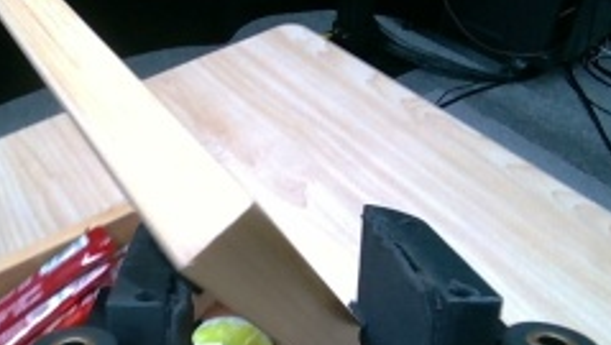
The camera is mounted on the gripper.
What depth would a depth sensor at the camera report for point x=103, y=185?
46.7 centimeters
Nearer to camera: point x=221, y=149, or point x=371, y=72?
point x=221, y=149
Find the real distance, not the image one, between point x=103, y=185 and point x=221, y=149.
11.0 centimeters
